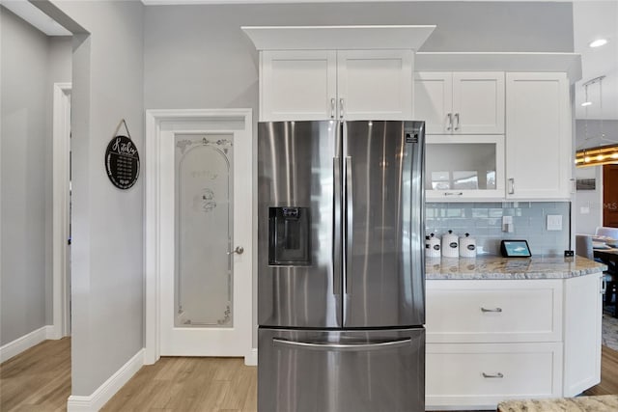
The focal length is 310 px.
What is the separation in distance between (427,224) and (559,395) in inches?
52.8

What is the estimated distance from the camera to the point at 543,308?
6.39 ft

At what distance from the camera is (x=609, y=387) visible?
231 cm

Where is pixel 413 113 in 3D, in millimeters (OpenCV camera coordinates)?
(697, -617, 2092)

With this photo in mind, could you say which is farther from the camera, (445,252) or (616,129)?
(616,129)

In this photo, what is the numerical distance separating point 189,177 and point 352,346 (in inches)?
75.8

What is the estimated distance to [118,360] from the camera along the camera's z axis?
2.29 meters

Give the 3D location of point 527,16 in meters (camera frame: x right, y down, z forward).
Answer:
(1.81, -1.57, 2.61)

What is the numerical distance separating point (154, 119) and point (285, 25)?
1.34 m

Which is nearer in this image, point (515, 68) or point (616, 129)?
point (515, 68)

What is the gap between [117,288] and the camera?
228 centimetres

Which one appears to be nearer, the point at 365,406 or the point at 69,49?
the point at 365,406

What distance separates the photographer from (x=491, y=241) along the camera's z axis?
2.62 m

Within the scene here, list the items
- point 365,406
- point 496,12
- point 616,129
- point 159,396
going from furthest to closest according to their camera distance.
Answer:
point 616,129 → point 496,12 → point 159,396 → point 365,406

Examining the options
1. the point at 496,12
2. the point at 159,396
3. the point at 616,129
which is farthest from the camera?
the point at 616,129

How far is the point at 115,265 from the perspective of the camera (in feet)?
7.38

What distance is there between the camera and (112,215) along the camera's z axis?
2223mm

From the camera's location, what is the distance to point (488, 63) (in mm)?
2275

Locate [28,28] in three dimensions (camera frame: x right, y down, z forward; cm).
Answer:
(-251, -159, 281)

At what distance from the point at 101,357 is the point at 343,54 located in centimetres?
260

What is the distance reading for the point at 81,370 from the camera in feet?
6.54

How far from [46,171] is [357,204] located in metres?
3.04

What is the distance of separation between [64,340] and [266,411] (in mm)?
2450
